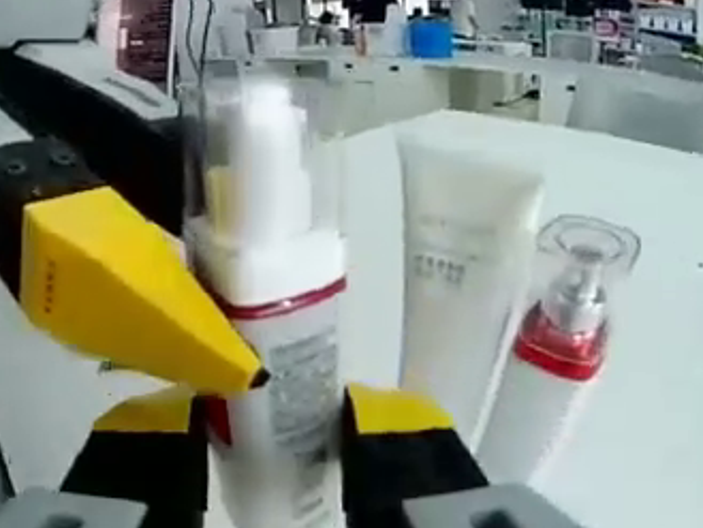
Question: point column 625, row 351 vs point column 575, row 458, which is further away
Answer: Point column 625, row 351

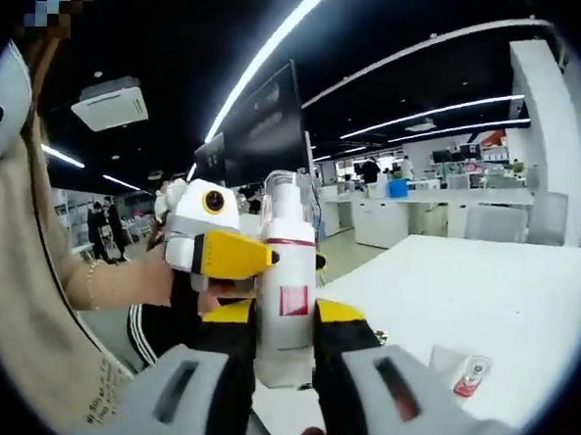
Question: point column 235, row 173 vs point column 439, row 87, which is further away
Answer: Point column 439, row 87

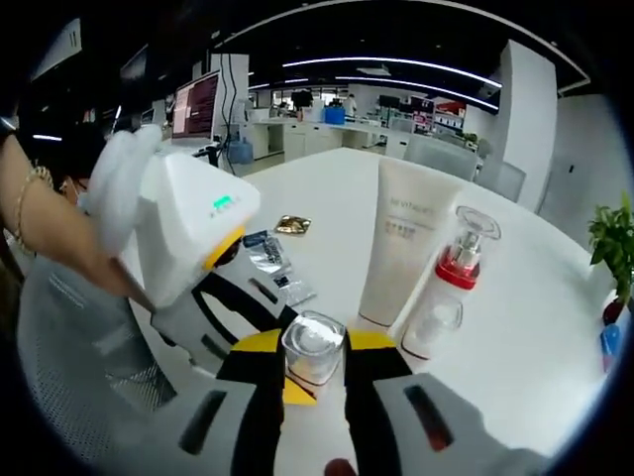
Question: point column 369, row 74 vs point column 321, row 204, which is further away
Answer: Point column 369, row 74

